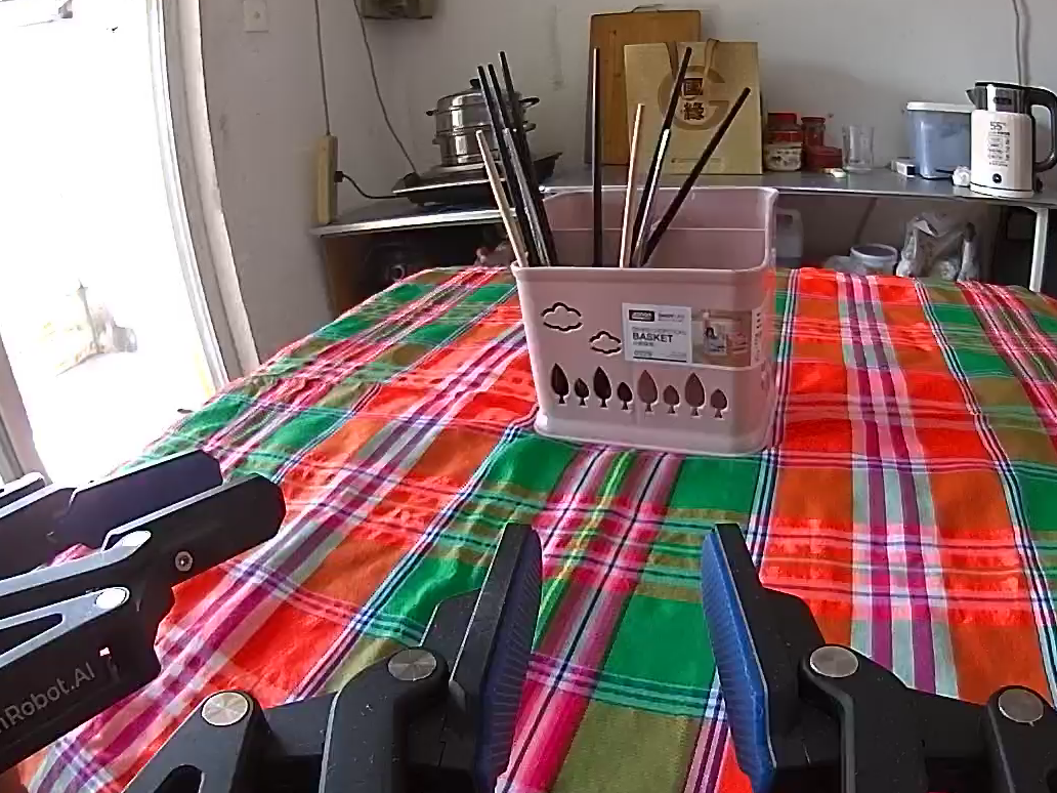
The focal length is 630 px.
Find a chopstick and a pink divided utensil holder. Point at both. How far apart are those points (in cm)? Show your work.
Chopstick: at (651, 250), depth ≈ 36.9 cm
Pink divided utensil holder: at (658, 357), depth ≈ 35.3 cm
Gap in the image plane ≈ 6.4 cm
Depth gap = 36.9 - 35.3 = 1.6 cm
Straight-line distance = √(gap in the image plane² + depth gap²) = √(6.4² + 1.6²) = 6.6 cm
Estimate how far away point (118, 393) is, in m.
2.33
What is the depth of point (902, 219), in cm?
149.2
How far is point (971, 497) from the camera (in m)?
0.29
